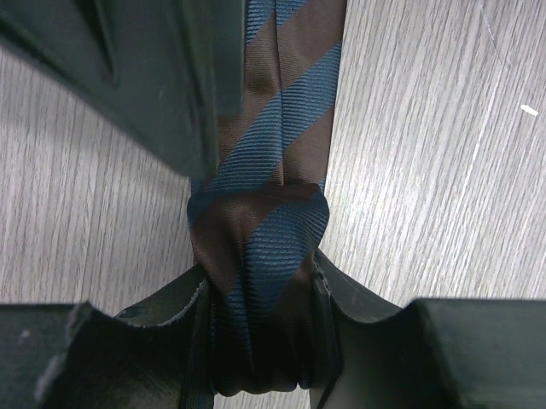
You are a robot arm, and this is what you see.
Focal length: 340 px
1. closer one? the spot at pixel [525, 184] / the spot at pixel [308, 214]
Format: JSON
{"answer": "spot at pixel [308, 214]"}
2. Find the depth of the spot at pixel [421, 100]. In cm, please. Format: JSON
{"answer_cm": 14.9}
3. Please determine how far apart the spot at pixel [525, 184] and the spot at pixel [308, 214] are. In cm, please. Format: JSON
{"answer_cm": 10.9}
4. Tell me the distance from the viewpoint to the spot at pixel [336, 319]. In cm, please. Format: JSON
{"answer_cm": 7.5}
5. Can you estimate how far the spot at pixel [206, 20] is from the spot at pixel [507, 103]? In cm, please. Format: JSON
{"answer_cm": 14.6}
